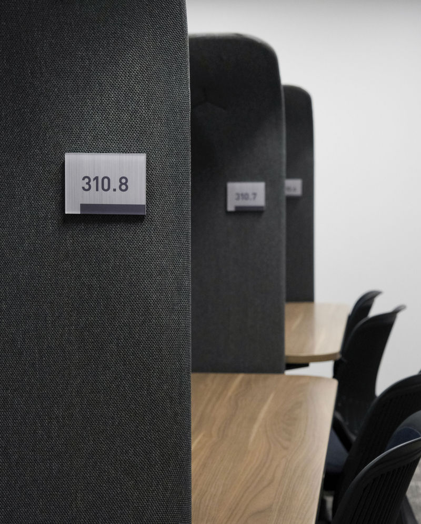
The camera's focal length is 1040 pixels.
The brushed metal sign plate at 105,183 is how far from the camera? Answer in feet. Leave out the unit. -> 4.8
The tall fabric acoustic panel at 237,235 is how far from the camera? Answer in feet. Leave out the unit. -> 8.5
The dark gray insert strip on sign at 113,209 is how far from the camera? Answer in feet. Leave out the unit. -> 4.8
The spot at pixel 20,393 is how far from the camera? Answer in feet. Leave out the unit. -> 4.9
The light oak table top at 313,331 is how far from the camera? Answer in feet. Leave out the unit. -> 10.1
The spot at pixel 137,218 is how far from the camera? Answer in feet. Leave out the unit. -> 4.9
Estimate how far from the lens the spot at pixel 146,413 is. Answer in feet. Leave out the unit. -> 4.9
